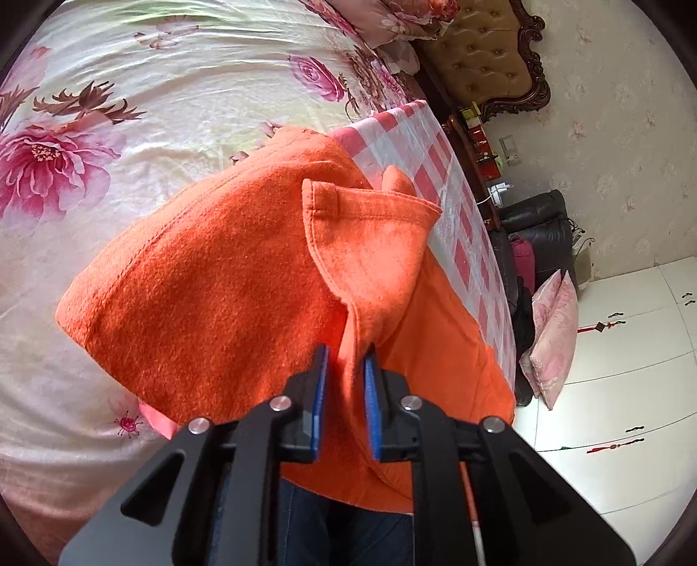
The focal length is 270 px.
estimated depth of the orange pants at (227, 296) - 10 centimeters
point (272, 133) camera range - 29 centimeters
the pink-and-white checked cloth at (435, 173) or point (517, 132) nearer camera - The pink-and-white checked cloth at (435, 173)
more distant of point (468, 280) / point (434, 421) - Point (468, 280)
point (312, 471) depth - 10 centimeters
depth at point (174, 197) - 10 centimeters
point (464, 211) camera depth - 42 centimeters
